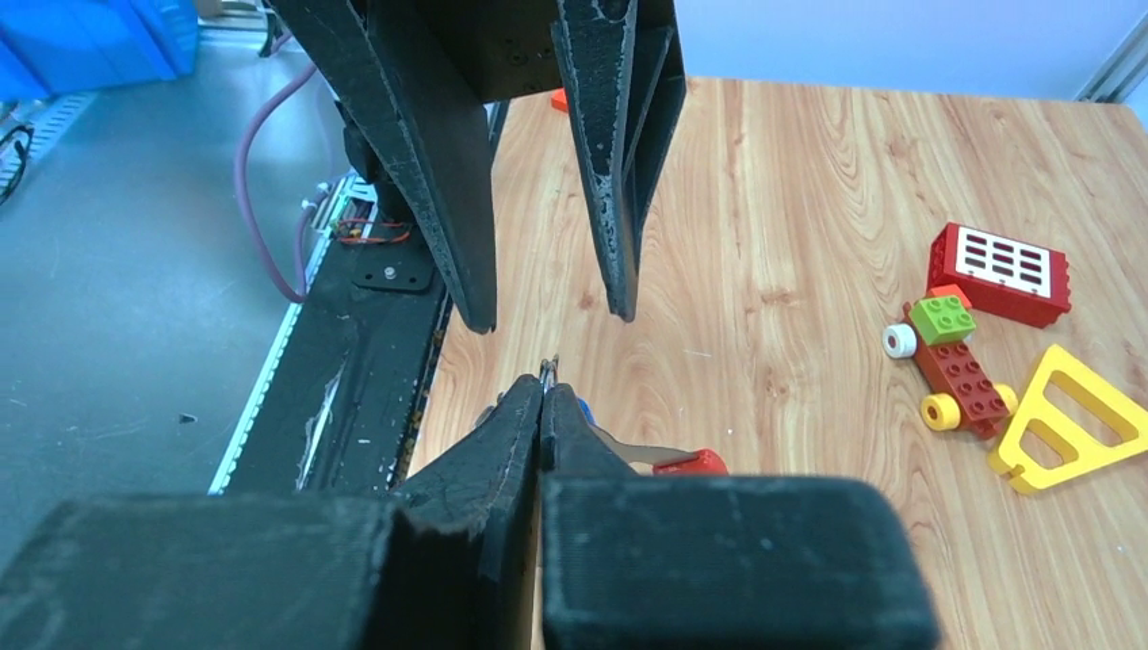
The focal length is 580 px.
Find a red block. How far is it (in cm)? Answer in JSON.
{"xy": [1010, 274], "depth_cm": 48.6}
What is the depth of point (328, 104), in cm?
66.1
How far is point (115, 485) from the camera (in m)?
0.420
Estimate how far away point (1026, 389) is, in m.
0.448
